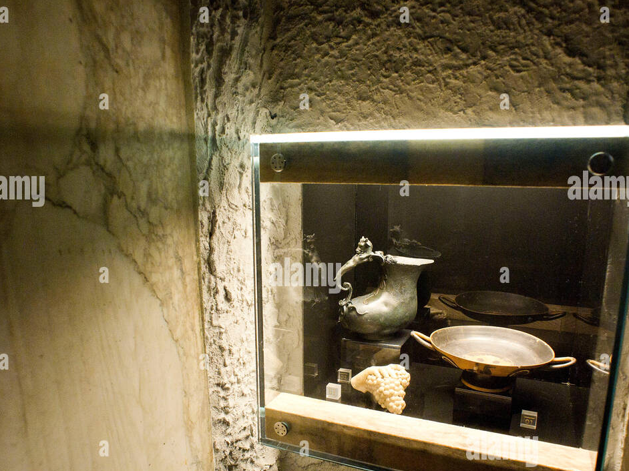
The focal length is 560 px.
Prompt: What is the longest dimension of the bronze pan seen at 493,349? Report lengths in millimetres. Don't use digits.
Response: two hundred seventy-eight millimetres

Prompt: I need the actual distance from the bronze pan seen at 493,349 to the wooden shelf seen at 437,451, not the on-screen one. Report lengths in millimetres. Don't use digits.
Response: one hundred ninety-seven millimetres

